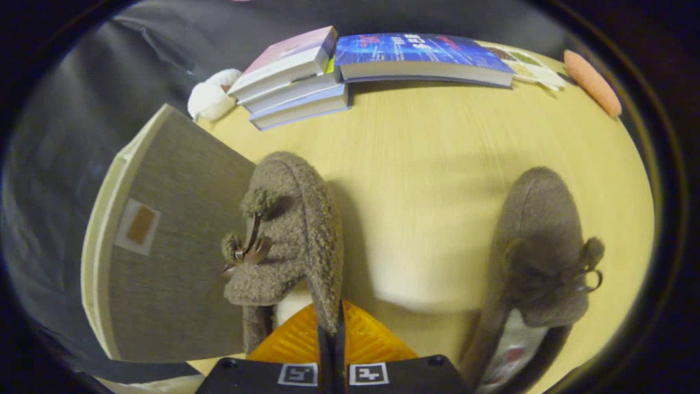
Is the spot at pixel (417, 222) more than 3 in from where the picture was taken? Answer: Yes.
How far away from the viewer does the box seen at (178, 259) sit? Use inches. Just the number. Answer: 5.7
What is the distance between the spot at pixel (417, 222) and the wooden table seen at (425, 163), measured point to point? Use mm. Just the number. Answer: 77
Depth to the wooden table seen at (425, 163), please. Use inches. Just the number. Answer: 9.0
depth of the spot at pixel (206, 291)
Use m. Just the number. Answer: 0.165
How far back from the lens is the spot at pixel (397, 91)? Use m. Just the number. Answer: 0.305
